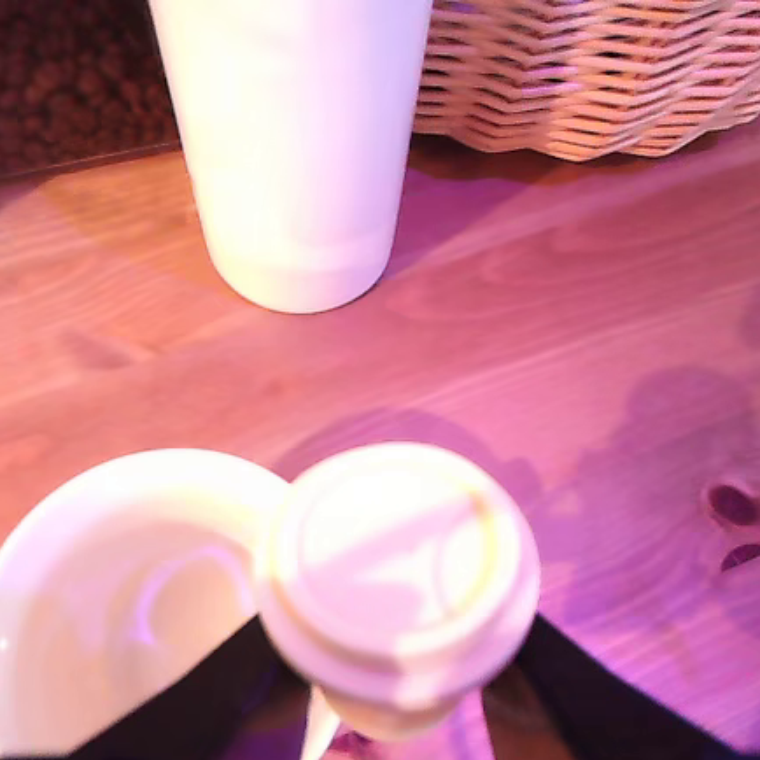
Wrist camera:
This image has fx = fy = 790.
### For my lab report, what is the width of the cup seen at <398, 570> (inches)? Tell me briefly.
The cup seen at <398, 570> measures 1.3 in across.

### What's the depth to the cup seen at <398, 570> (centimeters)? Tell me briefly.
Relative to the camera, the cup seen at <398, 570> sits at a depth of 9.1 cm.

